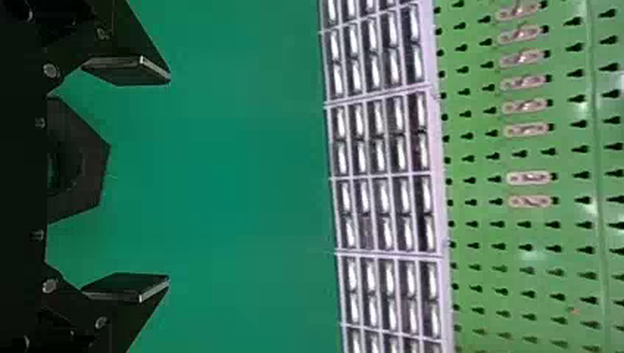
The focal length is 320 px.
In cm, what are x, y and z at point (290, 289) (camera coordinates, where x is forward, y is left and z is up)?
(56.1, 4.0, -19.4)

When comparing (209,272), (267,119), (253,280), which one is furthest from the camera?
(267,119)

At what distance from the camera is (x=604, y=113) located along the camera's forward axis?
23.38 inches

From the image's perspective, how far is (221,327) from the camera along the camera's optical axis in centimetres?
42.2

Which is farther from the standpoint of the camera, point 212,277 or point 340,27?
point 340,27

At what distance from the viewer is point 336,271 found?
0.713m

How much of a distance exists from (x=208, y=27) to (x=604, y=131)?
721 millimetres

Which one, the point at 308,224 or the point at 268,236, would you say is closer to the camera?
the point at 268,236

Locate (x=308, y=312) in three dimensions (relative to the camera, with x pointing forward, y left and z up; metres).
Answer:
(0.608, 0.010, -0.256)

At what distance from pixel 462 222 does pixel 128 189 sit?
26.50 inches

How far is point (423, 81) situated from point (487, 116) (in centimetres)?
19.7

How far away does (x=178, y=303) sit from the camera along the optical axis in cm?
36.8

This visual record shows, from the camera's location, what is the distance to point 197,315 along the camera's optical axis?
39.0cm

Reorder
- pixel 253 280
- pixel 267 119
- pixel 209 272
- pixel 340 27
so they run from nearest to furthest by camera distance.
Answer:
pixel 209 272 → pixel 253 280 → pixel 267 119 → pixel 340 27

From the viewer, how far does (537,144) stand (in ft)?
2.123

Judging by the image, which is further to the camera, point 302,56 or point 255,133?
point 302,56

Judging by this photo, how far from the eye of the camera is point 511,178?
2.208 ft

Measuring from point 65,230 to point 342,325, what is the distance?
23.64 inches

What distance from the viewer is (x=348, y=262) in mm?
703

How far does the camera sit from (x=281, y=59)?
1.869 feet

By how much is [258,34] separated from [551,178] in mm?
631

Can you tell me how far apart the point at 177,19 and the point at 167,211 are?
0.228m

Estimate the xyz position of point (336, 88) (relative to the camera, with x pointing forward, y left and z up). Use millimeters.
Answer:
(697, -50, 199)
